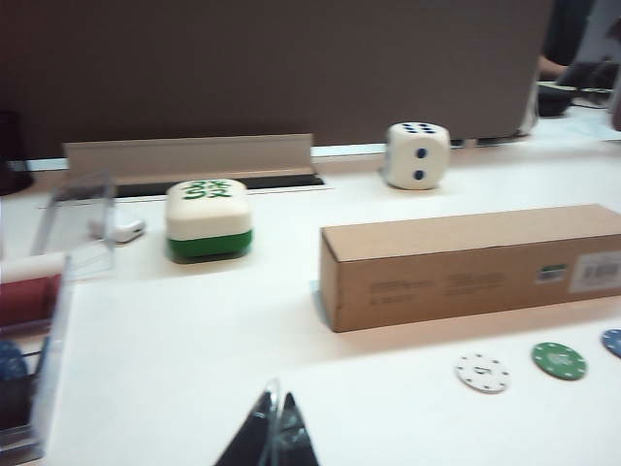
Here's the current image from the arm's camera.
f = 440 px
forward reach from the gripper tips to the long brown cardboard box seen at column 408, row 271 (centimeters): 23
lateral move to align with the long brown cardboard box (centimeters): right: 8
